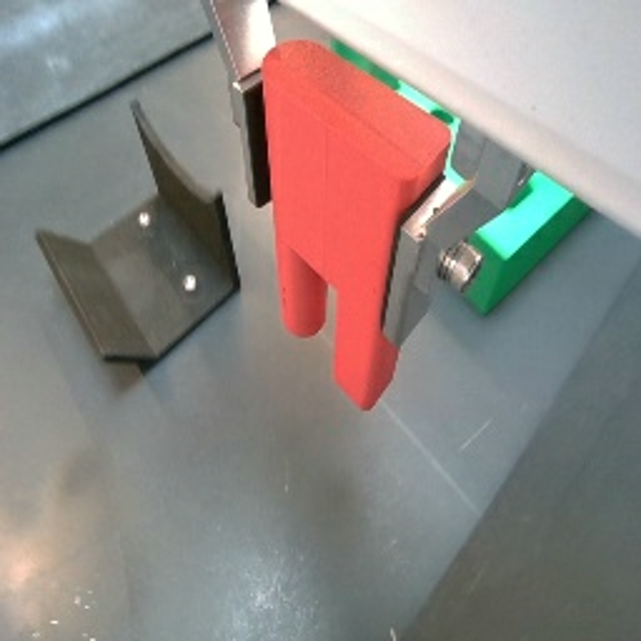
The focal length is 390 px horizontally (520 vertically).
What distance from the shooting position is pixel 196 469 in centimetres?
25.2

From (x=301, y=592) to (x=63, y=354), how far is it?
0.220 m

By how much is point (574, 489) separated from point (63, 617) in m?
0.282

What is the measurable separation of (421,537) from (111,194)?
35.2 cm

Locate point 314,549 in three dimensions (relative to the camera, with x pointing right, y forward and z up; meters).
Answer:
(0.001, 0.228, -0.101)

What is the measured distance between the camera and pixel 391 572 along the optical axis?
221 millimetres

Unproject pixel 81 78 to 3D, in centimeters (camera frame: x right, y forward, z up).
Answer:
(-26.1, 43.7, 20.5)

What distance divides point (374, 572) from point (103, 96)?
18.65 inches

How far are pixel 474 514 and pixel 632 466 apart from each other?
3.19 inches

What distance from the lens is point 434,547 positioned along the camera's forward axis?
0.743 feet

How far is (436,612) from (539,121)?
19.4 cm

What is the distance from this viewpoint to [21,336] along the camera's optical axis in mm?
303

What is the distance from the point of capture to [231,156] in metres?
0.394

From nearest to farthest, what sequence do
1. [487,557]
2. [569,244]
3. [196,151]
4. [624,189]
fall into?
[624,189], [487,557], [569,244], [196,151]

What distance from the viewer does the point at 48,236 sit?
0.304m

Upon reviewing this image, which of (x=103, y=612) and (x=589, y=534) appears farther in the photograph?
(x=103, y=612)

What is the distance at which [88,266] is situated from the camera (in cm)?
31.0

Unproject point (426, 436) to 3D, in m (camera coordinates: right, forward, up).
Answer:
(0.075, 0.256, -0.057)

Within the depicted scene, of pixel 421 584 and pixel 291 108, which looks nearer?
pixel 291 108

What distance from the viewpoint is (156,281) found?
12.34 inches

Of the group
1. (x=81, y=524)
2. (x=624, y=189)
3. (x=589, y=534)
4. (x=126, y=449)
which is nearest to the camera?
(x=624, y=189)

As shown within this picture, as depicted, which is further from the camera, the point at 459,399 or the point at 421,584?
the point at 459,399

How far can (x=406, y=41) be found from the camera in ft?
0.250
